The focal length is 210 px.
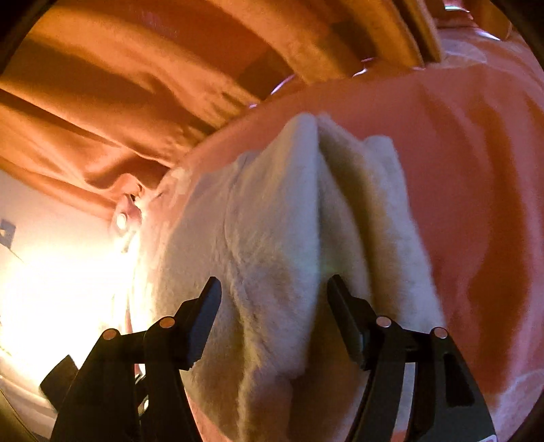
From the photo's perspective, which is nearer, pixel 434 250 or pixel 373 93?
pixel 434 250

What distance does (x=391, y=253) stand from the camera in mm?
102

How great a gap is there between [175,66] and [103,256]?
0.67m

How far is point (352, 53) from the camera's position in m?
0.19

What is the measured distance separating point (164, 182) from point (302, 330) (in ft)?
1.50

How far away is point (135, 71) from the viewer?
23.2cm

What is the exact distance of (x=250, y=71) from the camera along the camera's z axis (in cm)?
27.6

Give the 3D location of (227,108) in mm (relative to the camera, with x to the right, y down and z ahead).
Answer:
(-84, -214, 342)

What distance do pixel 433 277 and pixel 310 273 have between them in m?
0.08

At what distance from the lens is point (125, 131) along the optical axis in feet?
1.04

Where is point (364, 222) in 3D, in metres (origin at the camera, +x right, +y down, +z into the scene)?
(0.057, 0.000, 0.121)

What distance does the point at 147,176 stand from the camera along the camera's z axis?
0.43 m

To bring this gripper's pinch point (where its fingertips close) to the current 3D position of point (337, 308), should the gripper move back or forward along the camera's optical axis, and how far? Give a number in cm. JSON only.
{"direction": "back", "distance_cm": 3.7}

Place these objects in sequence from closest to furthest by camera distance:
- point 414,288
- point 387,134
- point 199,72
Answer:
point 414,288 → point 387,134 → point 199,72

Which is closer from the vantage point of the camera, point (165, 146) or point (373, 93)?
point (373, 93)

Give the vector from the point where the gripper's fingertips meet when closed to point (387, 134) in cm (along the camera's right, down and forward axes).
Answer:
(10.2, -11.6, 2.6)

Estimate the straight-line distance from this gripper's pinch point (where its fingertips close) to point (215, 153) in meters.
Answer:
0.28

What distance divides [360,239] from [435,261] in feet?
0.18

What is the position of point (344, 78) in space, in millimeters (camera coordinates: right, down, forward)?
(96, -193, 219)

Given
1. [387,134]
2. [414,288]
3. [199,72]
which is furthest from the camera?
[199,72]

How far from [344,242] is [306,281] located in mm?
34

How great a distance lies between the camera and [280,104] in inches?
11.24

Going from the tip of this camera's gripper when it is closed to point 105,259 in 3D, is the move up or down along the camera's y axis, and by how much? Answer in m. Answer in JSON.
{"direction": "down", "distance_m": 0.096}

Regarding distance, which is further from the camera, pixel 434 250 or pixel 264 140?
pixel 264 140

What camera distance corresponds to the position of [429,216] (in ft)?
0.37

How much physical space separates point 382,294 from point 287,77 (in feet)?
1.16

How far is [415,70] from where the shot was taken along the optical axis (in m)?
0.15
